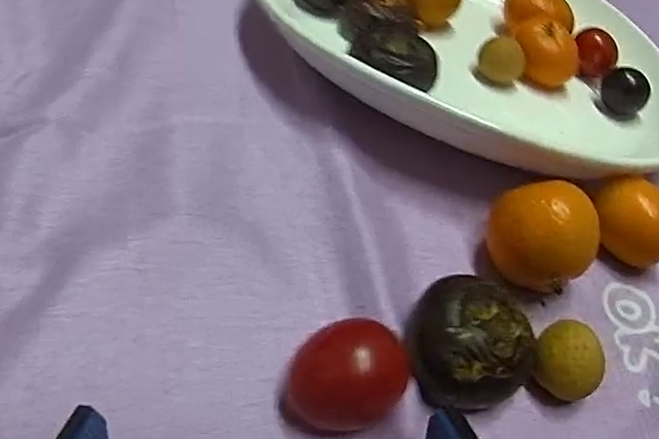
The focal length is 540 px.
<question>Is the red tomato at (347, 372) too broad to fit between fingers with a 60 mm opening? Answer yes or no.</question>
<answer>no</answer>
<question>Imagine someone sliding the red tomato at (347, 372) over to the white plate at (529, 135). Right or left, in the image?</question>
<answer>right</answer>
<question>Seen from the wrist camera, is moving the tan fruit at (569, 358) toward the red tomato at (347, 372) a move to the right or to the left?</question>
<answer>left</answer>
